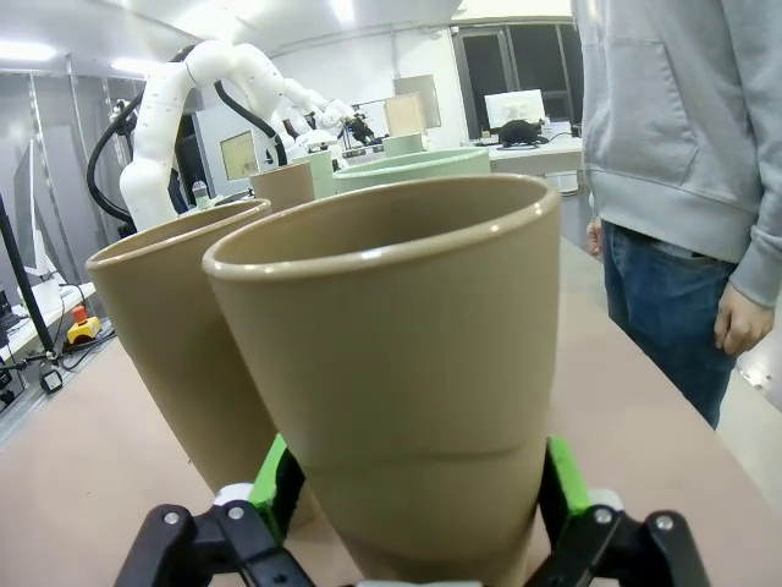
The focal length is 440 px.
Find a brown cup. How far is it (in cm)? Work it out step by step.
Location: (286, 186)
Endpoints: (257, 196), (312, 179)
Span in the image = √((312 - 257)² + (196 - 179)²) = 58 px
Physical span ≈ 7.9 cm
Depth = focal length × physical span / span in the image = 440 × 7.9 / 58 = 59.9 cm
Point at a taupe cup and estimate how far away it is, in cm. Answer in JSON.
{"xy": [389, 311], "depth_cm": 6.3}
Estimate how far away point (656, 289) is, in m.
0.533
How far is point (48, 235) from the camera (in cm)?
292.5
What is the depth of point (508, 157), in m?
1.736
